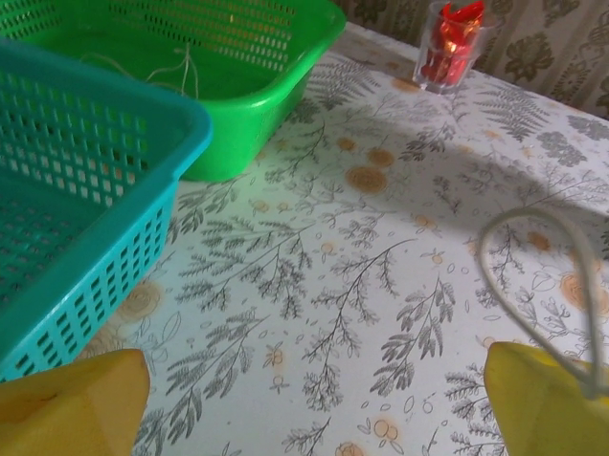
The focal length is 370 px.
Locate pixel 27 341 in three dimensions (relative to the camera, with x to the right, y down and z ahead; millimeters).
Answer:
(-88, 36, 118)

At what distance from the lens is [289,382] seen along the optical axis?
0.219m

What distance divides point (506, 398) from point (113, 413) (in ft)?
0.288

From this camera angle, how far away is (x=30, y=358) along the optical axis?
15.7cm

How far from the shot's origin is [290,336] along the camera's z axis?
9.43 inches

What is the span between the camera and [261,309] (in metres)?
0.250

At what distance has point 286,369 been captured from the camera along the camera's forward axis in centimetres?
22.5

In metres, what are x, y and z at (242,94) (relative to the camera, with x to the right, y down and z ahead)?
(-0.069, -0.150, 0.417)

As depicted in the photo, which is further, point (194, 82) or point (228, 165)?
point (194, 82)

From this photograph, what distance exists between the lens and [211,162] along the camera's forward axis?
0.291 meters

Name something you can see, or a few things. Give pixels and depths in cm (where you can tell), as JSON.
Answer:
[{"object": "pale cream cable", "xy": [585, 261]}, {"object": "teal basket", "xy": [95, 228], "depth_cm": 14.7}, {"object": "green basket", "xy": [248, 114], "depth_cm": 24.2}]

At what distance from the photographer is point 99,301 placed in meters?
0.198

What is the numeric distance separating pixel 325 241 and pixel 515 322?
152 millimetres

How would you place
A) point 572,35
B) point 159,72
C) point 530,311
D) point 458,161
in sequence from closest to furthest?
point 530,311 → point 458,161 → point 159,72 → point 572,35

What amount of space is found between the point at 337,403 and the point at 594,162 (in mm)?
422

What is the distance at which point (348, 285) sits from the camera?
0.271 metres

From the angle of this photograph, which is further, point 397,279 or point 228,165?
point 228,165

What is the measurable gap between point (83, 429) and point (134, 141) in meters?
0.196
